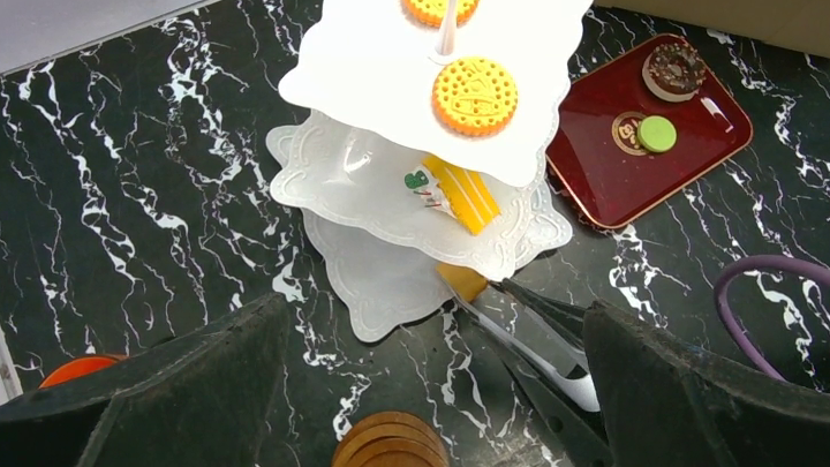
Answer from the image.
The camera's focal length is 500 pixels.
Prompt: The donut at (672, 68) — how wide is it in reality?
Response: The physical width of the donut at (672, 68) comes out to 6.9 centimeters.

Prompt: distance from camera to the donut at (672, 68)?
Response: Seen from the camera, the donut at (672, 68) lies at a depth of 57.4 centimeters.

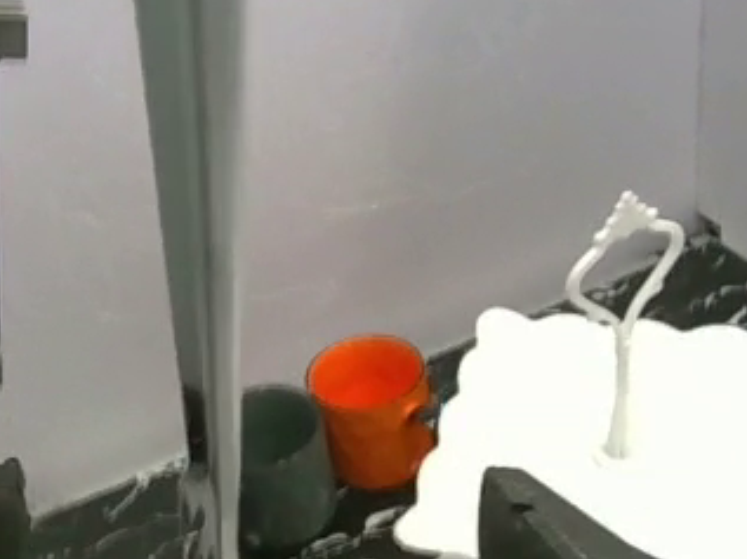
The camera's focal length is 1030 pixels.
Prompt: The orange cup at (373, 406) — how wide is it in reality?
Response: The physical width of the orange cup at (373, 406) comes out to 8.0 centimeters.

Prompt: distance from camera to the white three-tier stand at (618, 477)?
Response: Seen from the camera, the white three-tier stand at (618, 477) lies at a depth of 39.8 centimeters.

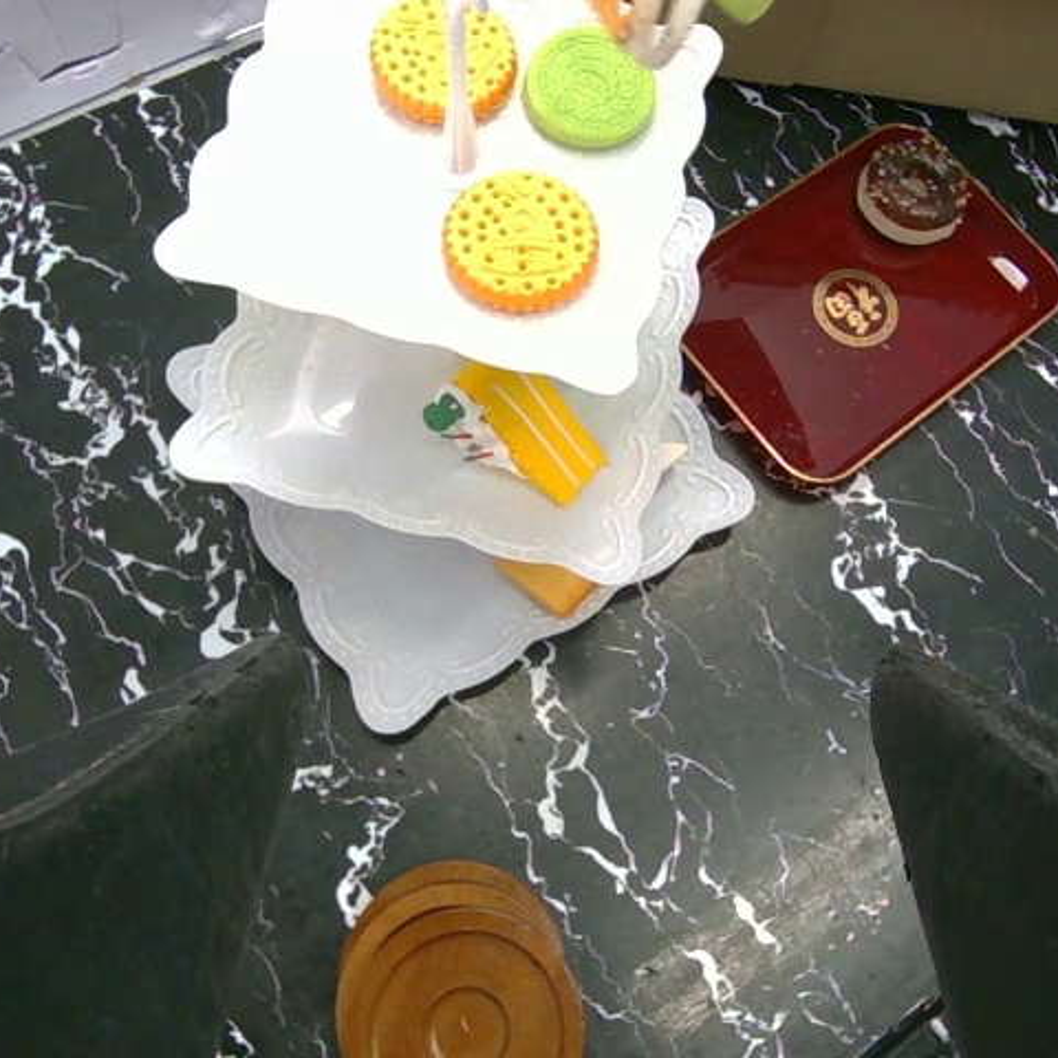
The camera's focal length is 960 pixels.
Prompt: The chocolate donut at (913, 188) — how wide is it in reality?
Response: The physical width of the chocolate donut at (913, 188) comes out to 7.1 centimeters.

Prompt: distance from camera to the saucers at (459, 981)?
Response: Seen from the camera, the saucers at (459, 981) lies at a depth of 44.0 centimeters.

